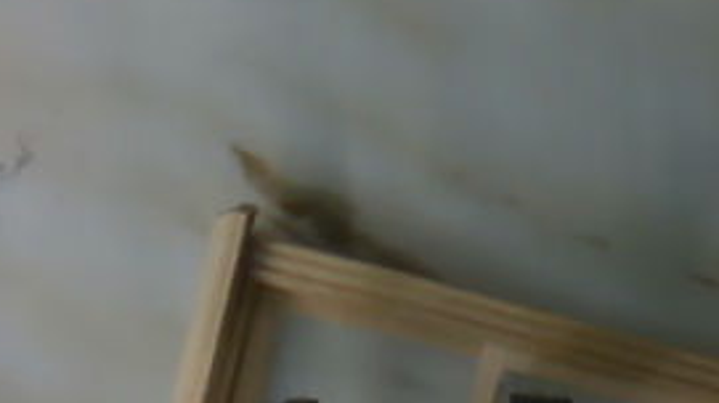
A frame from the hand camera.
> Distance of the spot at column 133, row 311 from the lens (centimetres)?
29.2
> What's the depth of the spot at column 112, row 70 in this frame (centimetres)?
28.5
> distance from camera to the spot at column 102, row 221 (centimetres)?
29.0
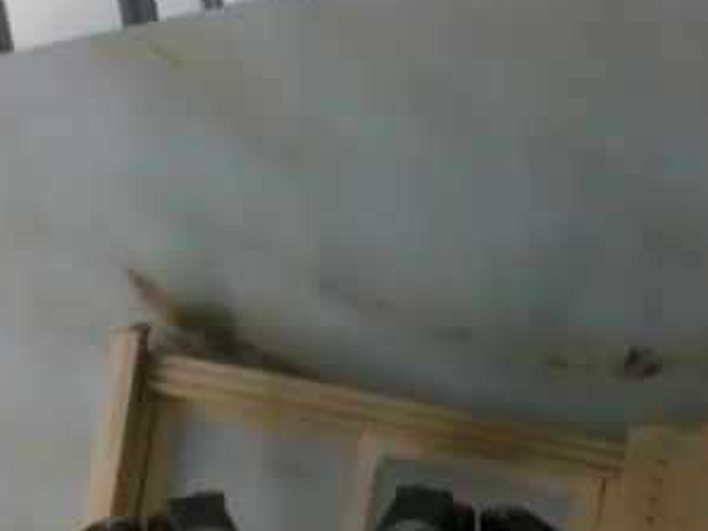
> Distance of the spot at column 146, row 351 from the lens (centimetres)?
26.5
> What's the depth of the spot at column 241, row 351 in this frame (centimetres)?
27.8
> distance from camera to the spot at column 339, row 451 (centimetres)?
27.5
